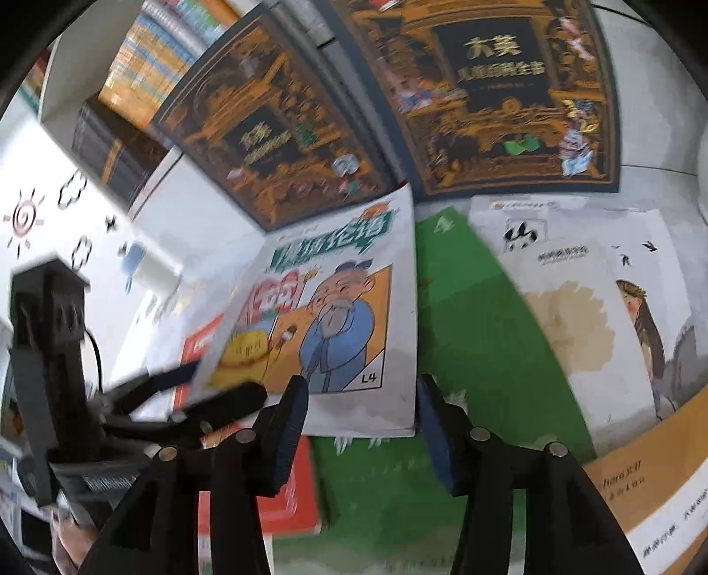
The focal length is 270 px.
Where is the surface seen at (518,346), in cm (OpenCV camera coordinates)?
(7.5, 1.5, 11.1)

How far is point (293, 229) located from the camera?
0.935 ft

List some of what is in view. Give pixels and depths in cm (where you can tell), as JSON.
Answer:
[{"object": "green book", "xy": [478, 354], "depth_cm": 11.9}, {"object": "white illustrated book", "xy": [589, 319], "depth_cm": 9.9}, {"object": "tan book", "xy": [642, 500]}]

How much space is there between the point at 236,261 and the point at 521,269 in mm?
354

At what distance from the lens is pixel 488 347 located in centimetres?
11.9

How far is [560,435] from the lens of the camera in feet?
0.262

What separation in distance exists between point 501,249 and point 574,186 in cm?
10.3

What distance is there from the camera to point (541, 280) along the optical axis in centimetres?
12.4

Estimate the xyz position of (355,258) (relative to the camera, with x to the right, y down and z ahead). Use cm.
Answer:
(-0.1, -4.0, 19.7)

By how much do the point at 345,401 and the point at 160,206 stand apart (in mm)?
461

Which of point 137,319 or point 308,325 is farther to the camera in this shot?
point 137,319

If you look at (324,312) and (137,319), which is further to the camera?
(137,319)

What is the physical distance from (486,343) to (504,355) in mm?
11

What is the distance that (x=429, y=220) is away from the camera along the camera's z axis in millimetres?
188

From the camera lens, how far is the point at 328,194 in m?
0.270

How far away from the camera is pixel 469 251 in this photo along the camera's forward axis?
15.5 centimetres

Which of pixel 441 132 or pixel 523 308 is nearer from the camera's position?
pixel 523 308

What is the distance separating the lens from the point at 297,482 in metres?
0.119
